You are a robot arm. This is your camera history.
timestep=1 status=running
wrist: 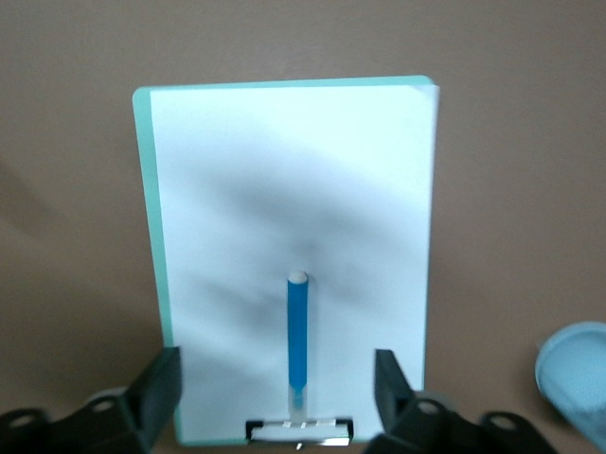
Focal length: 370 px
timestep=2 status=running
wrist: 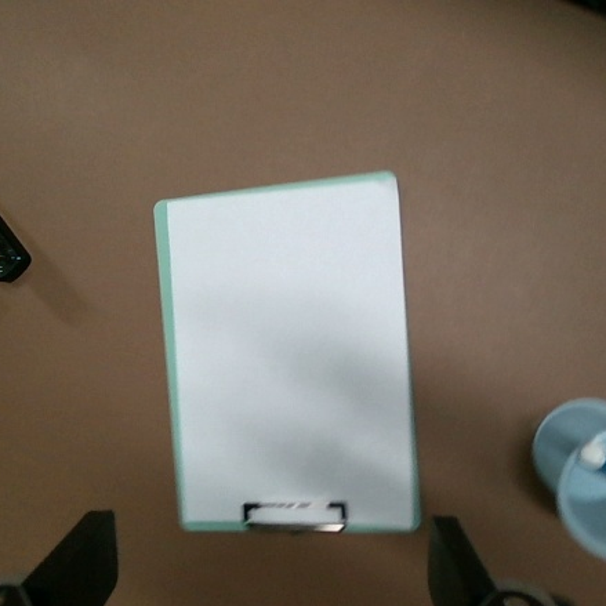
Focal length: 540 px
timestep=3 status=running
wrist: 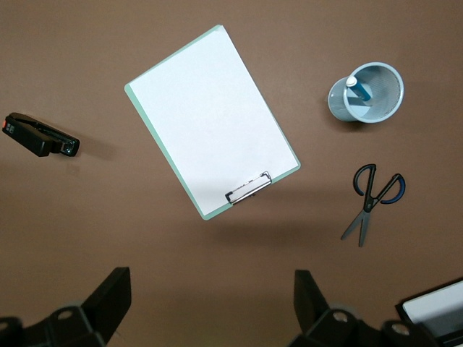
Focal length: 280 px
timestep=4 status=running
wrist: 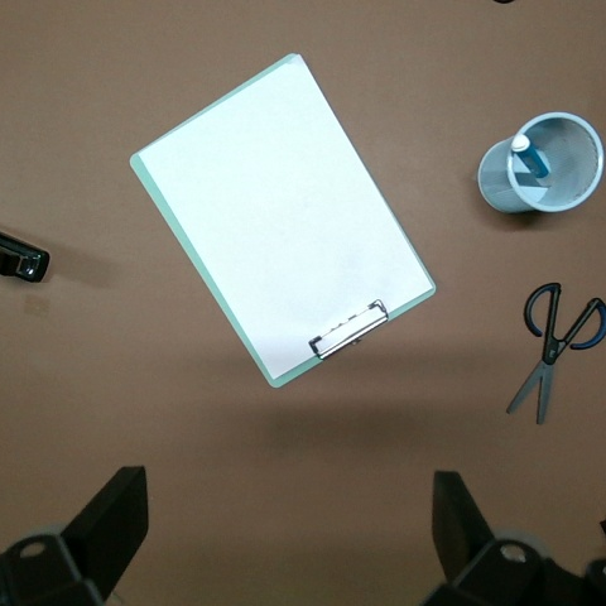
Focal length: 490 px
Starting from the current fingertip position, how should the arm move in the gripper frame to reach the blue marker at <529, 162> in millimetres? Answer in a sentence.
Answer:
208 millimeters to the right, 160 millimeters up and 319 millimeters forward to get there.
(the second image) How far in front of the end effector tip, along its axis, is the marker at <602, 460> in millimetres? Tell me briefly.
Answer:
Around 152 millimeters forward.
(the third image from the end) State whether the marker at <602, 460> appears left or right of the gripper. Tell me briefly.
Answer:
Right, I think.
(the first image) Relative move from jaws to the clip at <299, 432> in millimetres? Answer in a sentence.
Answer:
It needs 7 millimeters to the right, 139 millimeters down and 144 millimeters forward.
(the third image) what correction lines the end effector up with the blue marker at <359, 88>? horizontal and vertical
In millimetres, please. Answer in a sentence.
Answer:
Move 208 millimeters to the right and 161 millimeters up to align with the blue marker at <359, 88>.
